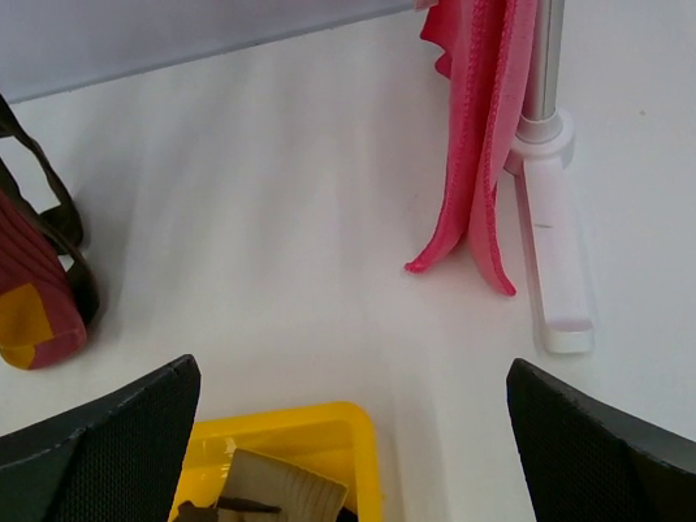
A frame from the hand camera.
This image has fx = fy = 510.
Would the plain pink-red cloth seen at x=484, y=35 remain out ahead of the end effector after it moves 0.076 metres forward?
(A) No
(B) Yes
B
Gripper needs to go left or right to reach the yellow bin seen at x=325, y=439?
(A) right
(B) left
B
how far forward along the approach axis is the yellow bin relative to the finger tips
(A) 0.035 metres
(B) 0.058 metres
B
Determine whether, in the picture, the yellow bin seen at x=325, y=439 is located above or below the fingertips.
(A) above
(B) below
B
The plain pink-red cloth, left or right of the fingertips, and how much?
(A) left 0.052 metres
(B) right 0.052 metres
B
